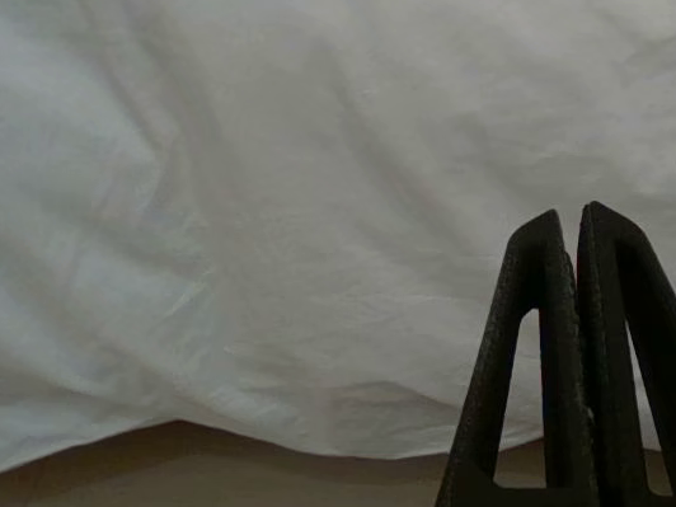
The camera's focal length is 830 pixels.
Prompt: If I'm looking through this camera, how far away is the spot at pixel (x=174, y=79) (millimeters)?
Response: That's 434 millimeters.

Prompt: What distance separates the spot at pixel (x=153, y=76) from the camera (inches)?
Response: It's roughly 17.4 inches from the lens.

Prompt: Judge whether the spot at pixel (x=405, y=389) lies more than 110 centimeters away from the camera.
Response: No

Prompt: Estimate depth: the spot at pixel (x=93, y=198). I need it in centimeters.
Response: The depth is 47.9 centimeters.

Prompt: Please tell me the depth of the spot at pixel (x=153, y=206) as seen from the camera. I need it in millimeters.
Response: The camera is 477 millimeters from the spot at pixel (x=153, y=206).

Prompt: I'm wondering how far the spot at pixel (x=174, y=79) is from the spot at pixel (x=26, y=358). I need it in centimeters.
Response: Just about 21.0 centimeters.

